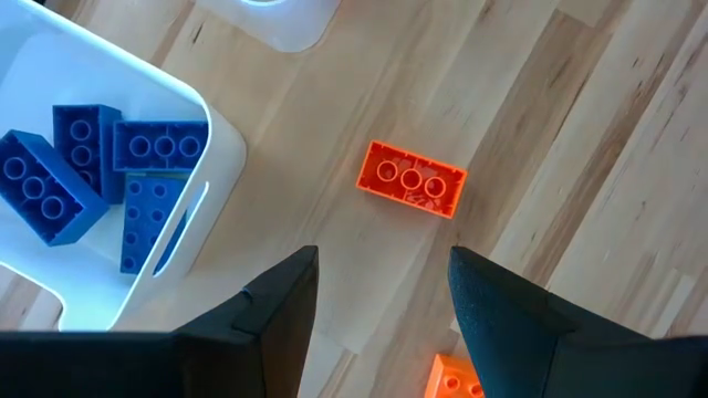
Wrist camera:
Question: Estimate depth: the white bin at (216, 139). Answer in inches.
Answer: About 7.0 inches from the camera.

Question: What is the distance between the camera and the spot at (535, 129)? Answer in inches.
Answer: Somewhere near 9.7 inches.

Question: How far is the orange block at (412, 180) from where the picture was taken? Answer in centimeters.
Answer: Its depth is about 23.1 centimeters.

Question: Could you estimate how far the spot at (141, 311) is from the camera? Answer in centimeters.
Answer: The camera is 25.2 centimeters from the spot at (141, 311).

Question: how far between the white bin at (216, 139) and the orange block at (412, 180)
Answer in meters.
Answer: About 0.119 meters, straight-line.

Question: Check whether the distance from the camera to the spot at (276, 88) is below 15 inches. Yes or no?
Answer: yes

